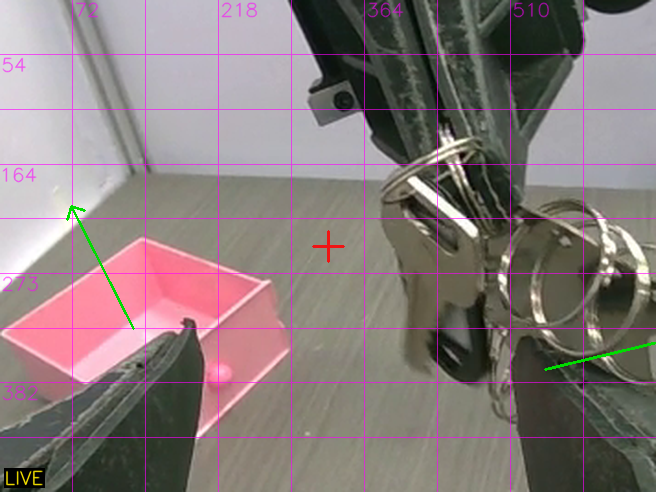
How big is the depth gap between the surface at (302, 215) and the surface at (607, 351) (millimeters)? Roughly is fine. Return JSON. {"answer_mm": 691}
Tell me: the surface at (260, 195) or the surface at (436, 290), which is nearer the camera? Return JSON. {"answer": "surface at (436, 290)"}
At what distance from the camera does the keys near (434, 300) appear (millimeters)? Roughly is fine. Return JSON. {"answer_mm": 127}
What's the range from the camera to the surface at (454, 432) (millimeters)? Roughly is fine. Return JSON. {"answer_mm": 504}
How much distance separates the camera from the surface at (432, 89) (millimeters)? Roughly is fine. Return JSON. {"answer_mm": 126}
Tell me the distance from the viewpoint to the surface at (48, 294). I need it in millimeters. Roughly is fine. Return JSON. {"answer_mm": 762}
